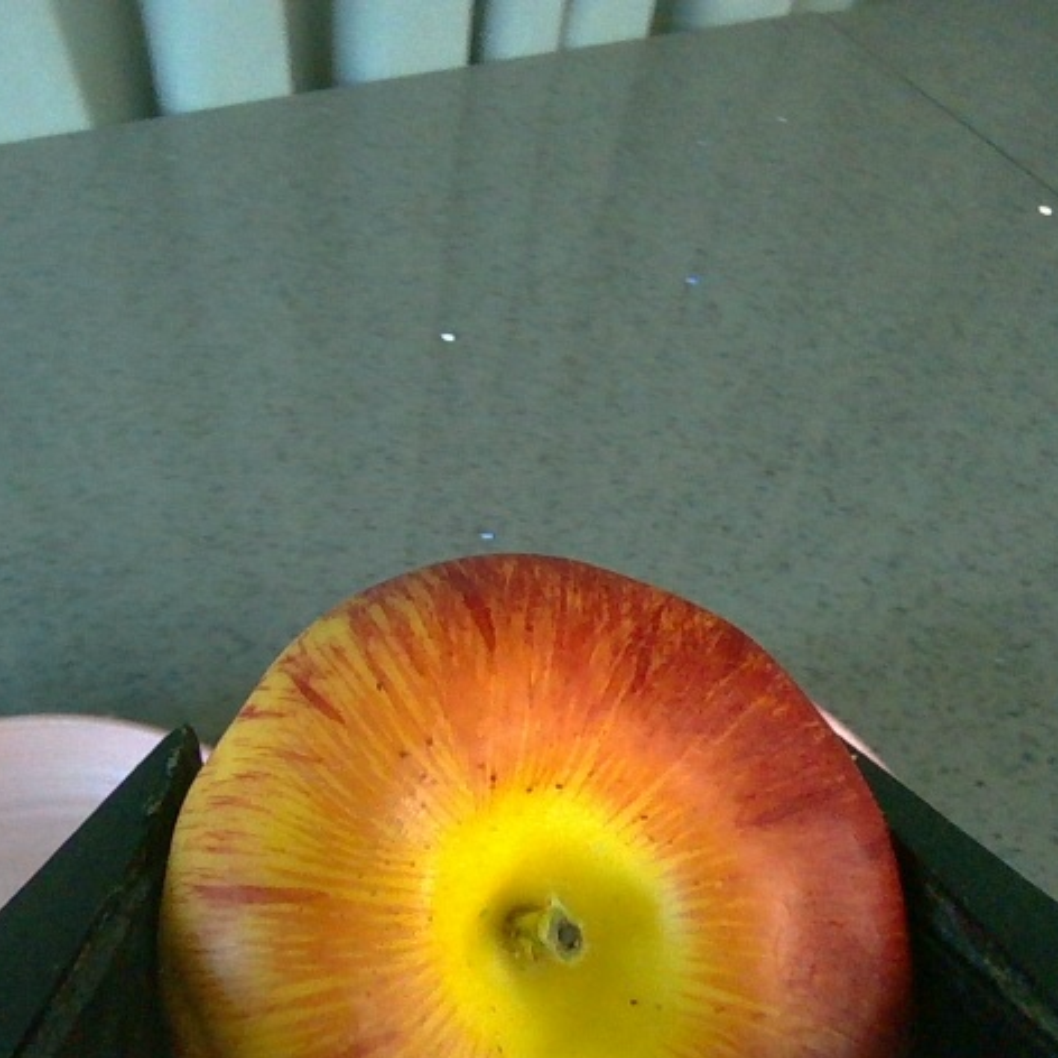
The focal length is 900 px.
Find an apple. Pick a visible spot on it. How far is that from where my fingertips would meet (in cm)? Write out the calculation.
Where the fingertips would meet: pixel (481, 739), depth: about 10.2 cm
Apple: pixel (525, 819), depth: about 7.3 cm
Forward = object depth - fingertip depth = 7.3 - 10.2 = -2.9 cm
Right of the fingertips: about 0.1 cm
Down from the fingertips: about 0.1 cm
Straight-line distance = sqrt(forward^2 + right^2 + down^2) = sqrt((-2.9)^2 + 0.1^2 + 0.1^2) = 2.9 cm
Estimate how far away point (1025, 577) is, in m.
0.323
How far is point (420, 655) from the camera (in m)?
0.076
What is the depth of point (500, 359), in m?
0.380
